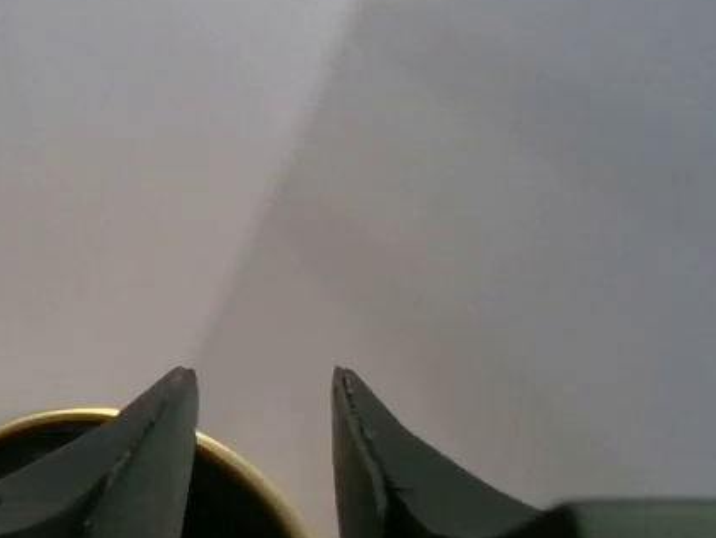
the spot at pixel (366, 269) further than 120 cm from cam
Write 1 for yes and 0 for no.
0
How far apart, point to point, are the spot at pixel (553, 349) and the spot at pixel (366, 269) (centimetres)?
19.5 cm
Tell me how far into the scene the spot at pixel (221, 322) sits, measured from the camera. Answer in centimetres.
76.0 cm
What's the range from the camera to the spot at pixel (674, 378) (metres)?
0.402 m
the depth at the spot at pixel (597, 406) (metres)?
0.432 m
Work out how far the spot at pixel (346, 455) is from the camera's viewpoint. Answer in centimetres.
11.5 cm
